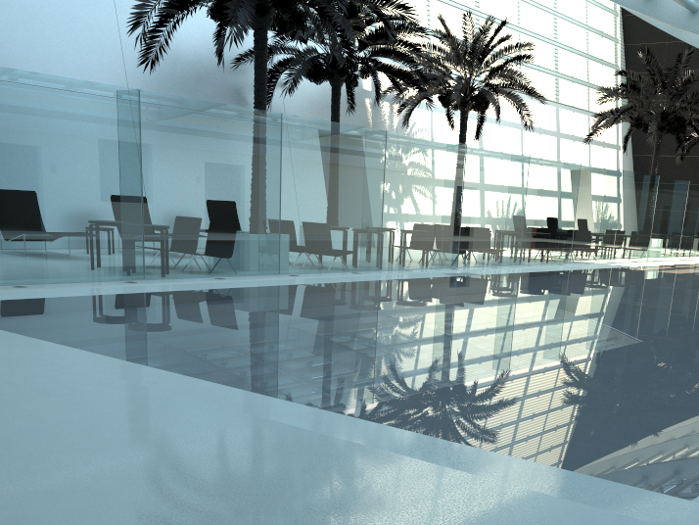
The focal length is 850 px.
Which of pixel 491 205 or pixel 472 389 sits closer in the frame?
pixel 472 389

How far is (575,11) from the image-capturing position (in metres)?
39.6

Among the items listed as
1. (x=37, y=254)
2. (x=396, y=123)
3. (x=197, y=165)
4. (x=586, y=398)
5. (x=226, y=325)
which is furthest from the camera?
(x=396, y=123)

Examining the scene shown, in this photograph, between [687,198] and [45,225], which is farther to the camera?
[687,198]

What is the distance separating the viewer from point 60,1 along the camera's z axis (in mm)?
20080

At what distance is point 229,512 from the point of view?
3.56m

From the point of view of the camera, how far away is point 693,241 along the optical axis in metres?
31.6

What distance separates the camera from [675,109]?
29.8 meters

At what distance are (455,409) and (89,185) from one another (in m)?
8.19

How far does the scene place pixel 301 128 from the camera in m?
15.7

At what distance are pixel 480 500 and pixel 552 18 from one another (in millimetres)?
36670

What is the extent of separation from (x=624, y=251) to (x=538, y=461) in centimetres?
2343

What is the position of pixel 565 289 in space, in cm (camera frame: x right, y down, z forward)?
(406, 48, 1620)

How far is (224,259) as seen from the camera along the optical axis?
1448 centimetres

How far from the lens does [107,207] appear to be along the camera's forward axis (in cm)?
1278

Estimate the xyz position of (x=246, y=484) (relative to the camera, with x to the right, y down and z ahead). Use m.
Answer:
(-0.49, 1.03, 3.95)

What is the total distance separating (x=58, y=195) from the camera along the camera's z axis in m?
12.2

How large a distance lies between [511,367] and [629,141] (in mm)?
38035

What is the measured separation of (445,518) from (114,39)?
62.9ft

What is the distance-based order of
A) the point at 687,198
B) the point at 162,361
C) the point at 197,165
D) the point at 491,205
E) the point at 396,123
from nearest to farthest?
the point at 162,361 < the point at 197,165 < the point at 491,205 < the point at 396,123 < the point at 687,198

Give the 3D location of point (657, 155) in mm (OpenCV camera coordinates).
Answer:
(10690, -3653, 30740)

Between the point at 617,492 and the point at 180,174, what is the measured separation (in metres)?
10.6

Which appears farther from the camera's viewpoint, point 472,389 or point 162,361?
point 162,361
